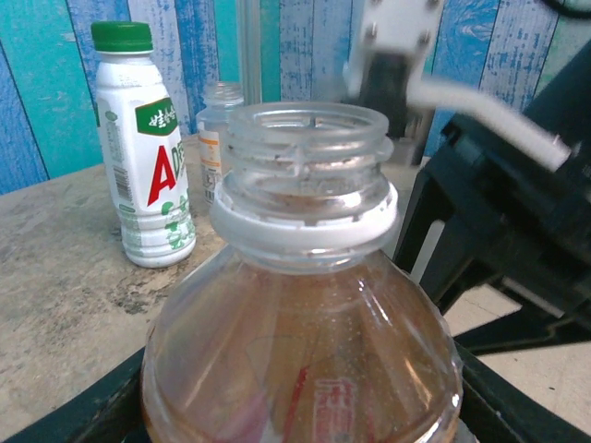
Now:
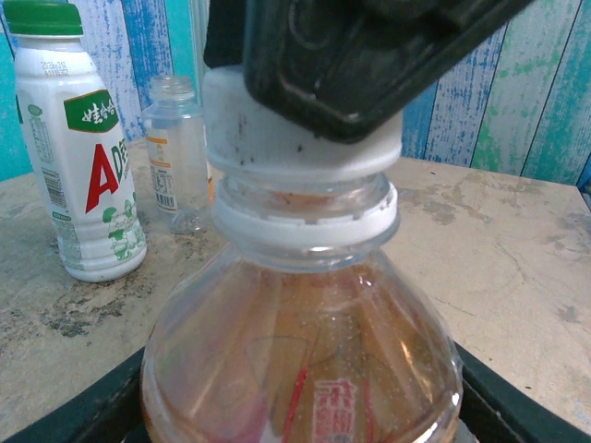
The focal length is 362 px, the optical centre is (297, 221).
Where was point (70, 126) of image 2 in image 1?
[139, 130]
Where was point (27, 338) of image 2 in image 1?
[97, 312]
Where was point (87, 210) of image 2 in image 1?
[148, 204]
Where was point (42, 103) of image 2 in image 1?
[118, 110]
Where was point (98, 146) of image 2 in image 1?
[161, 147]
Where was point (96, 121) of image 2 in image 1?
[160, 125]
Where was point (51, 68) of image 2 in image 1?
[126, 80]
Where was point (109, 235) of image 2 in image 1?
[165, 227]
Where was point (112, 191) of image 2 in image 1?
[170, 187]
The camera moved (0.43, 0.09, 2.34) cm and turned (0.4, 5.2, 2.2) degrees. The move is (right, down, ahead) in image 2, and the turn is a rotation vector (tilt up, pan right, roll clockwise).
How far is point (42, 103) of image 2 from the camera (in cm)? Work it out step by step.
In image 1: (118, 110)
Lens distortion: small
With the camera's turn undone = (118, 110) rotated by (-0.4, -5.2, -2.2) degrees = (71, 115)
Parallax in x = 71 - 42 = 29 px
Pixels from centre = 71 - 297 = -226 px
Depth = (focal length · move right - pixels from centre · move ahead) / parallax = (362 · 0.43 - (-226) · 2.34) / 29 = (155.66 - (-528.84)) / 29 = 684.5 / 29 = 23.6 cm
